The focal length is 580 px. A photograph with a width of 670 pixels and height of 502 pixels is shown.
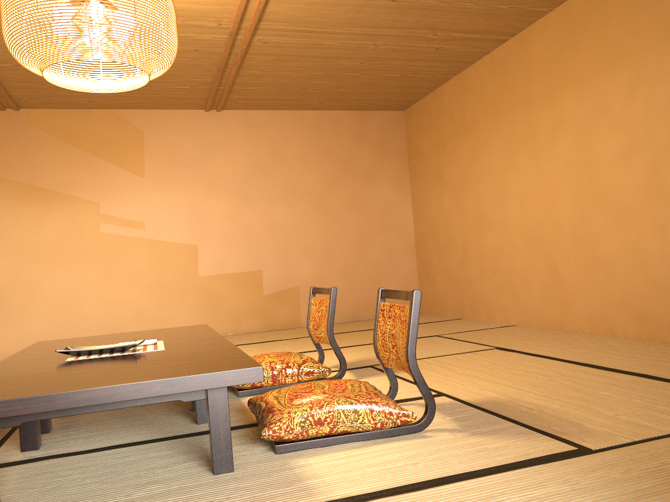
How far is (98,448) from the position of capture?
2352 millimetres

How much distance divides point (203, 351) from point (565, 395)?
5.28 feet

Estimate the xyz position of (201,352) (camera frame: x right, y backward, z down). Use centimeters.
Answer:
(-54, -235, 36)

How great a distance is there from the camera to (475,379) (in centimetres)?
309

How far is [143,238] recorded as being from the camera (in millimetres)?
6146

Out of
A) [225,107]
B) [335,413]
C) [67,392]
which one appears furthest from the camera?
[225,107]

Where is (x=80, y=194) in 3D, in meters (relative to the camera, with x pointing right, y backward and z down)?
(-2.62, -5.97, -0.70)

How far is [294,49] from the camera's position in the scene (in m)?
4.85

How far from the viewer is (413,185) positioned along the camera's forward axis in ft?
23.1

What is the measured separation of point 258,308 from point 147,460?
4353 millimetres

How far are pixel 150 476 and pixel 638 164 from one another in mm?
3491

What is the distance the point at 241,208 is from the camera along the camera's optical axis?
647 centimetres

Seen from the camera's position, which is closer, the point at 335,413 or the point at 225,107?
the point at 335,413

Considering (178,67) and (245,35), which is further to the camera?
(178,67)

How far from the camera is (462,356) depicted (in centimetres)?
383

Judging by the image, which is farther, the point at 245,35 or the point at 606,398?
the point at 245,35

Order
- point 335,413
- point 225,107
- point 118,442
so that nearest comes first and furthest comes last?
point 335,413 → point 118,442 → point 225,107

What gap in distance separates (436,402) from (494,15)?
3237 millimetres

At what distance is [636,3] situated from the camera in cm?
373

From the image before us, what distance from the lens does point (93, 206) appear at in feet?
19.7

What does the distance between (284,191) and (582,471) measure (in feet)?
17.3

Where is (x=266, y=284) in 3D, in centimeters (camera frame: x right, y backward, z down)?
(-77, -653, 25)

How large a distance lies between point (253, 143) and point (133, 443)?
4.64 meters
